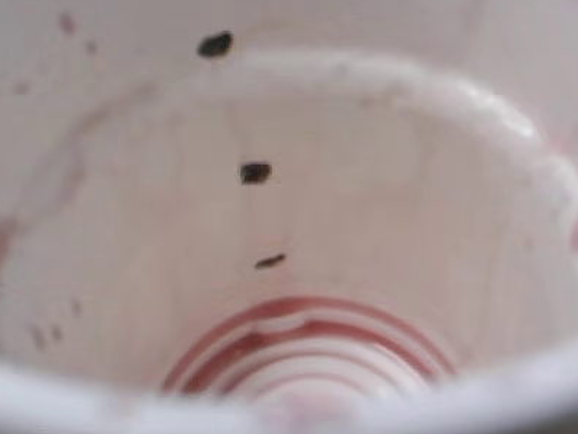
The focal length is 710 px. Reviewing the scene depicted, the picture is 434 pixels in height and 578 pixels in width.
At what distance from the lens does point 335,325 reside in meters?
0.118

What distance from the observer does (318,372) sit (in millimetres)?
115

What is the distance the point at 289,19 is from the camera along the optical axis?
0.298 ft

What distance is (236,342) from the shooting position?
0.117 meters

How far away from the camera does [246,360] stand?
116 mm

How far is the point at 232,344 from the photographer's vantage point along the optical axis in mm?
117
